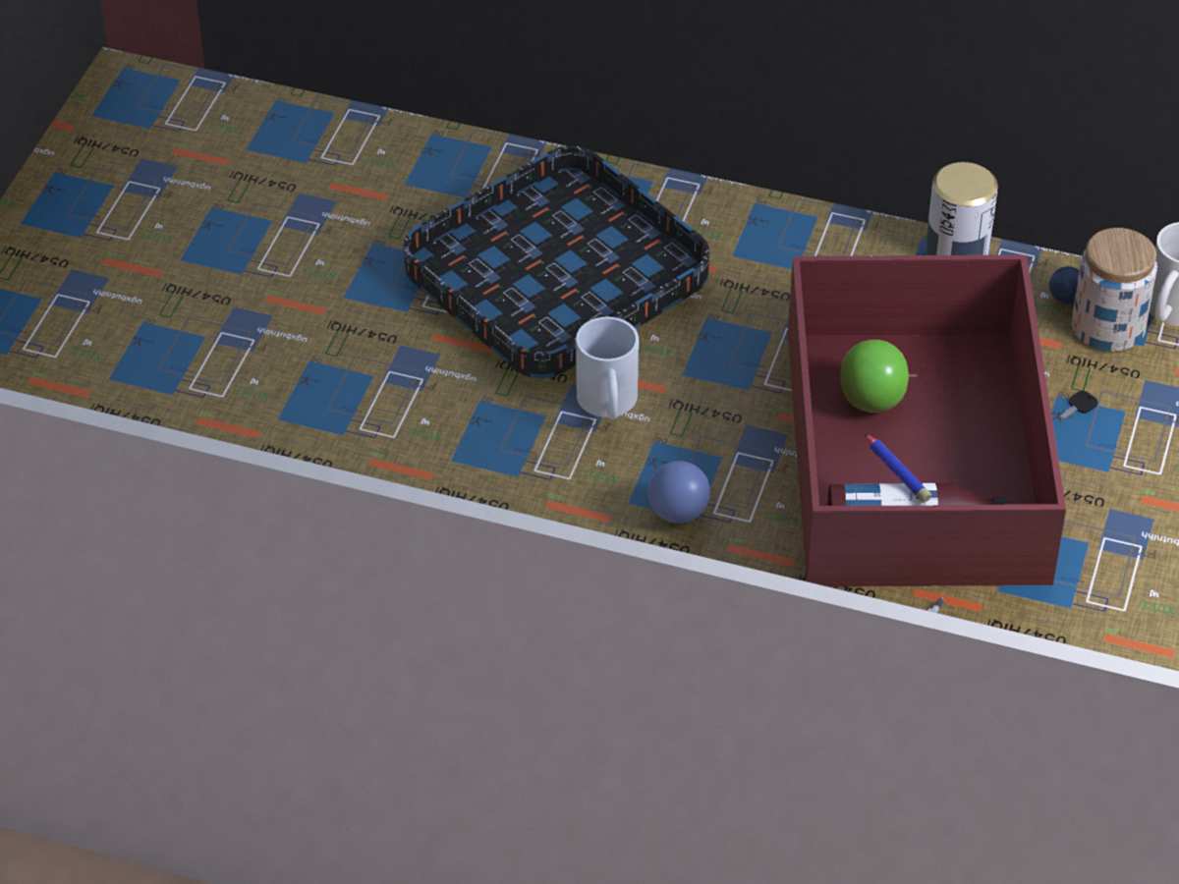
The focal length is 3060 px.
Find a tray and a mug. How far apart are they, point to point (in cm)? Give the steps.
Tray: pixel (554, 258), depth ~ 356.7 cm
Mug: pixel (607, 366), depth ~ 333.9 cm
Offset across the image ~ 14.5 cm
Depth offset = 356.7 - 333.9 = 22.8 cm
Total distance = sqrt(offset across the image**2 + depth offset**2) = sqrt(14.5**2 + 22.8**2) = 27.0 cm
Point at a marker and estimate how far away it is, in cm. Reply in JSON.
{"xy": [899, 469], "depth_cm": 323.8}
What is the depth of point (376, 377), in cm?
343.9
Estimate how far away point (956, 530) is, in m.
3.17
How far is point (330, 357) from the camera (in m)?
3.46
